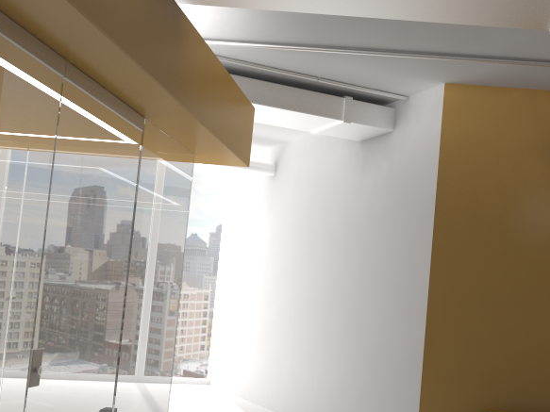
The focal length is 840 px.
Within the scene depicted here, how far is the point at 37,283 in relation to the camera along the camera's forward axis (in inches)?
224

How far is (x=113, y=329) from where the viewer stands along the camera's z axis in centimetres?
717

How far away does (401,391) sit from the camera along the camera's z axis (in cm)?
977

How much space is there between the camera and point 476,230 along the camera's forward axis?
31.2 feet

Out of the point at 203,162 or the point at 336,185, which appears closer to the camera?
the point at 203,162

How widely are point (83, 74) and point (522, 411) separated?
606 centimetres

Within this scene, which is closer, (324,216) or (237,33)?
(237,33)

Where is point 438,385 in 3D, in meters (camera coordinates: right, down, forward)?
(1.86, 2.05, 9.35)

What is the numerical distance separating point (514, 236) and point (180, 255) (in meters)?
3.78

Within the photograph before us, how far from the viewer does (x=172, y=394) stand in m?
14.7

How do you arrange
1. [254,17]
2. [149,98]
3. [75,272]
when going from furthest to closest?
[254,17] → [149,98] → [75,272]

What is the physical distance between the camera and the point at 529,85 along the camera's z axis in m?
9.48

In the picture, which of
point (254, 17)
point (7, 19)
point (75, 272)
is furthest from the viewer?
point (254, 17)

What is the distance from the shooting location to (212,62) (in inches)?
306

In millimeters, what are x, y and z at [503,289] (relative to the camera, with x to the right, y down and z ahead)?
(2613, 960, 9368)

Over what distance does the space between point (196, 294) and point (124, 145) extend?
9.98 m

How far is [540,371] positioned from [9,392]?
19.8 feet

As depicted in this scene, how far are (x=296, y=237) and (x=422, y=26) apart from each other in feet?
19.8

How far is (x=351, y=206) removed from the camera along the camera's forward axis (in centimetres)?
1172

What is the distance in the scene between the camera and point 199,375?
16738mm

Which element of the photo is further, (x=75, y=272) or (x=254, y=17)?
(x=254, y=17)

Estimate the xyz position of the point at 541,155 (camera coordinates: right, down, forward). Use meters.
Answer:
(3.08, -0.60, 9.49)

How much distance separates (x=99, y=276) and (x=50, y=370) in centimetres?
101
